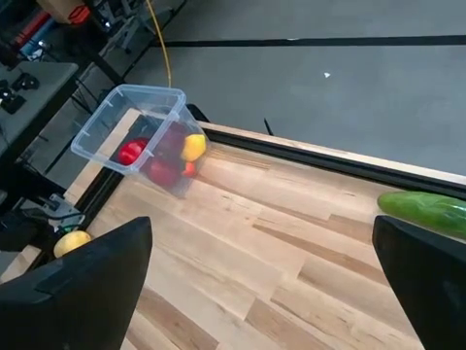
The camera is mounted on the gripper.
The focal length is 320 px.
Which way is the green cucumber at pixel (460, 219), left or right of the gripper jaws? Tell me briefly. Right!
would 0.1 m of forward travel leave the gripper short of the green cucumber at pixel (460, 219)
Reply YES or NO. YES
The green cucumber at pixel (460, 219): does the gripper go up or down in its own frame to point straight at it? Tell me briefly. Move the gripper down.
